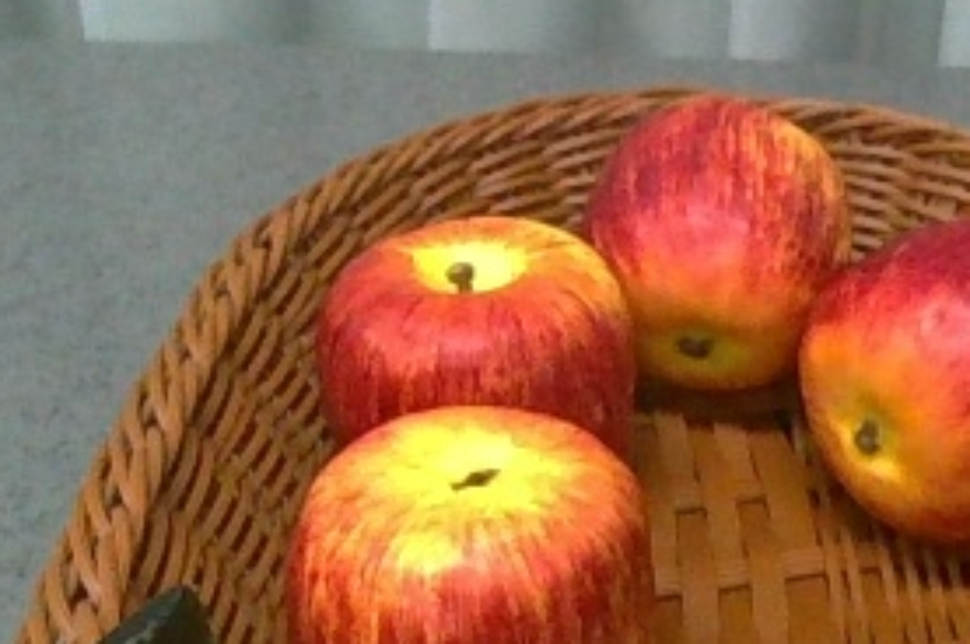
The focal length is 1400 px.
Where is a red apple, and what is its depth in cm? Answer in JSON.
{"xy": [467, 309], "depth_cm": 29.8}
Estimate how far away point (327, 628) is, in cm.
23.7
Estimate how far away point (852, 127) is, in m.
0.411
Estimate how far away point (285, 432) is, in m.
0.318
